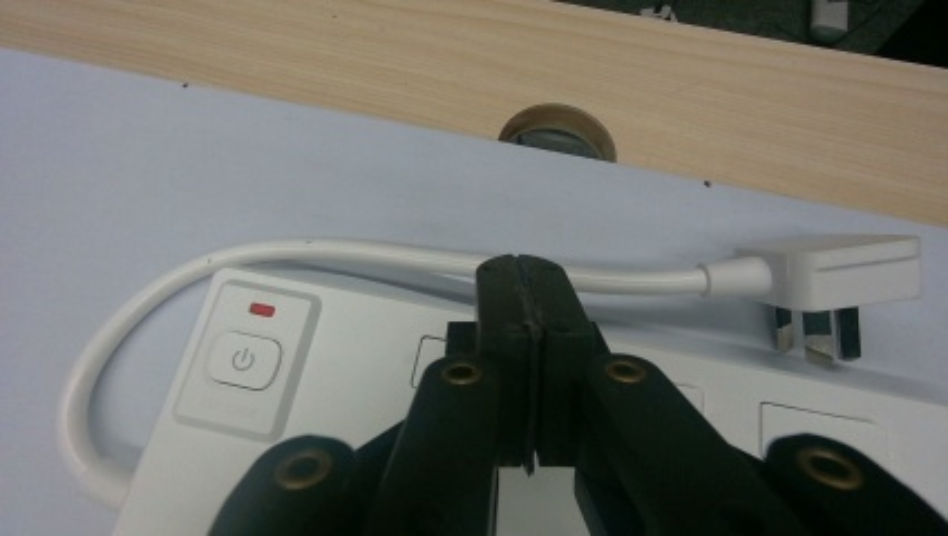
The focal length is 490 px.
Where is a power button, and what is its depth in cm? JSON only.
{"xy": [244, 353], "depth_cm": 12.5}
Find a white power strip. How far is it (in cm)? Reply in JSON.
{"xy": [307, 353], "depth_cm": 12.7}
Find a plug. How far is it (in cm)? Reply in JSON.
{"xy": [837, 273], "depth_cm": 12.3}
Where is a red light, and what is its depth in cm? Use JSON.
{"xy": [262, 309], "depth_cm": 12.9}
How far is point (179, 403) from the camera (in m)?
0.122
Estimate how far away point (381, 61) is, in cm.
21.9
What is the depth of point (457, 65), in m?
0.217
